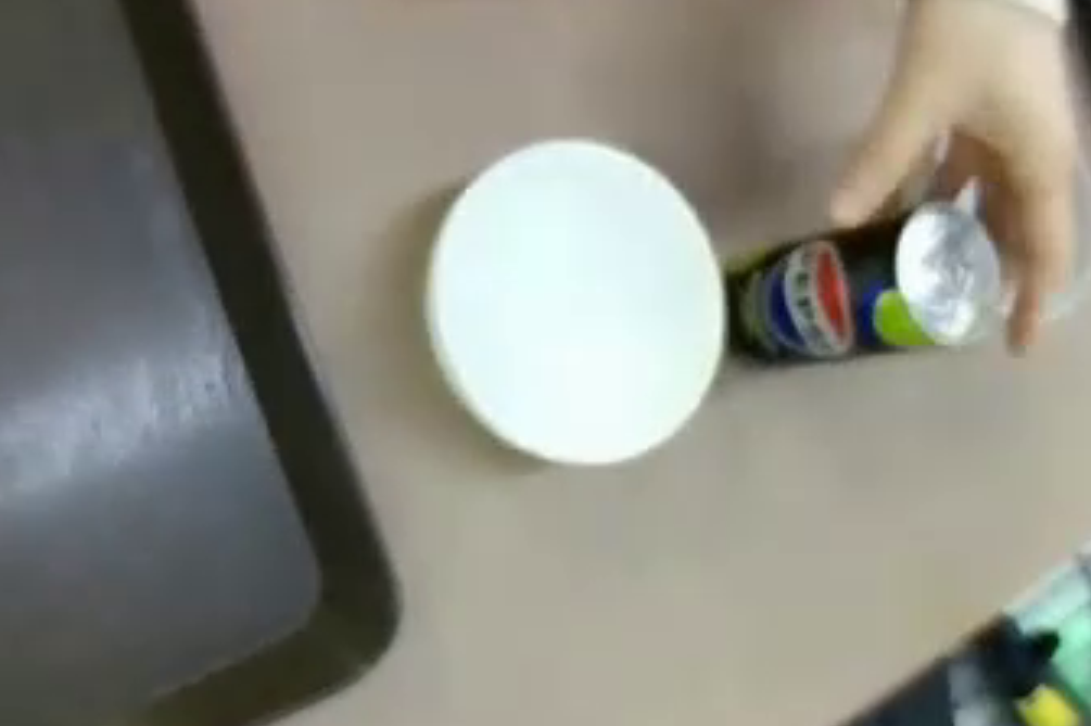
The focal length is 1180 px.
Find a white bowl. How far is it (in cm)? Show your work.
Pixel: (578, 297)
Endpoints: (576, 141), (576, 463)
Apparent size = 463 − 141 = 322 px
True size ≈ 11.2 cm
Depth = focal length × true size ÷ apparent size = 1180 × 11.2 ÷ 322 = 41.0 cm
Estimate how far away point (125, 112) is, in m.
0.391
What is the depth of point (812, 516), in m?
0.493
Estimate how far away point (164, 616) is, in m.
0.384
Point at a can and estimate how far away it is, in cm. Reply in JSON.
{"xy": [910, 281], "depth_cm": 37.9}
